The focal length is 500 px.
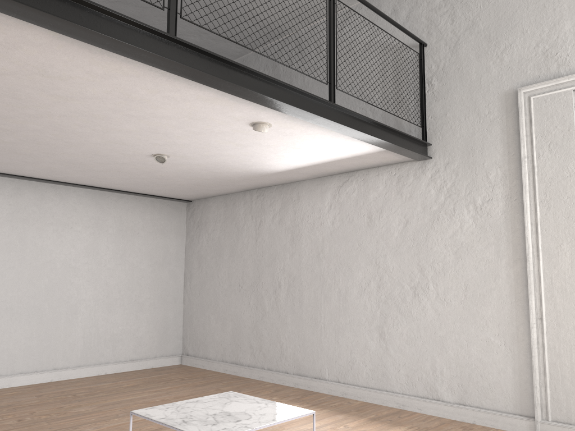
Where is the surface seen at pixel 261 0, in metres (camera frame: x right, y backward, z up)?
(-0.29, -5.72, 2.52)

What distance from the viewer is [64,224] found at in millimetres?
6386

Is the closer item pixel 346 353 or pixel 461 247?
pixel 461 247

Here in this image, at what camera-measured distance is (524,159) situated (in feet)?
14.1

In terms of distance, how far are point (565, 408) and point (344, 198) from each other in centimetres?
288

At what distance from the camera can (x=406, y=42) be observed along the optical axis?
5.26 m

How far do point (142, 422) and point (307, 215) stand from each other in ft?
9.46

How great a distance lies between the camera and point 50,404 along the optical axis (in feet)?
16.3

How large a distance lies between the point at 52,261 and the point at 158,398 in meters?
2.31

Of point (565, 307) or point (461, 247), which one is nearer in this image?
point (565, 307)

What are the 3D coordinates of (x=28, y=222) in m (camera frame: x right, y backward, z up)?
(-3.16, -6.07, -0.03)

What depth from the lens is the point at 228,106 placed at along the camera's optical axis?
3525 mm

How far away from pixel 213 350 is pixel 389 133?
412 centimetres

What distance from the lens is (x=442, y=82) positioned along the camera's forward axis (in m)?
4.93

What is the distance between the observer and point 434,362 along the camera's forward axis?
4.71 m

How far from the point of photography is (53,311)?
244 inches

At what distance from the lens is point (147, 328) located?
280 inches

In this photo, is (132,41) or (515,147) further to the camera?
(515,147)

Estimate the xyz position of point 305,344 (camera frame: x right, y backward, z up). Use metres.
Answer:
(0.21, -5.83, -1.46)

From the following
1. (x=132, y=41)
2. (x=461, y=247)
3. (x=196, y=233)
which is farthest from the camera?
(x=196, y=233)

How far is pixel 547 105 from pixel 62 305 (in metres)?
5.83

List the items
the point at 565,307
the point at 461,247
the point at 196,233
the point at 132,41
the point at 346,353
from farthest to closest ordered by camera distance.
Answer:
the point at 196,233, the point at 346,353, the point at 461,247, the point at 565,307, the point at 132,41

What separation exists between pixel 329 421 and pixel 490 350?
1.55m
